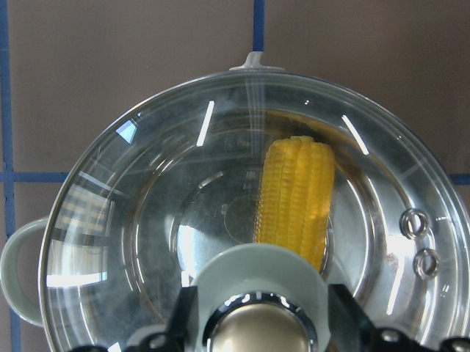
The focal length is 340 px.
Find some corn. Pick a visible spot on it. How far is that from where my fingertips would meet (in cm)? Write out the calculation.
Where the fingertips would meet: at (262, 301), depth: about 16.0 cm
Corn: at (297, 181), depth: about 22.2 cm
Ahead = object depth - fingertip depth = 22.2 - 16.0 = 6.2 cm
Right of the fingertips: about 2.7 cm
Down from the fingertips: about -5.5 cm
Total distance = sqrt(ahead^2 + right^2 + down^2) = sqrt(6.2^2 + 2.7^2 + (-5.5)^2) = 8.7 cm
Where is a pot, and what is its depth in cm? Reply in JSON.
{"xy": [158, 197], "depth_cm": 26.3}
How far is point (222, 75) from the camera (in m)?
0.184
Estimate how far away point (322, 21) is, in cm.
30.5
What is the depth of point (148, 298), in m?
0.265
